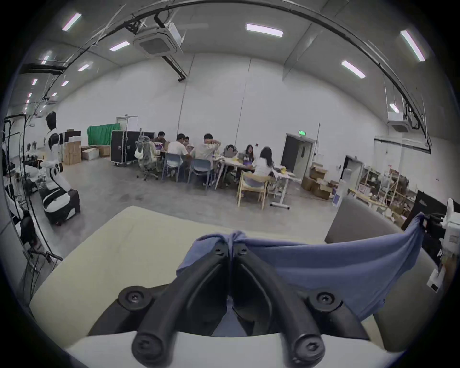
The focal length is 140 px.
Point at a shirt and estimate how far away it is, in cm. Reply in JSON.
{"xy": [203, 151], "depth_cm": 282.1}
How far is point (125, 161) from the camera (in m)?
3.890
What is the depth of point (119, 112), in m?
5.128
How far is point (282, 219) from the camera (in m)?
2.512
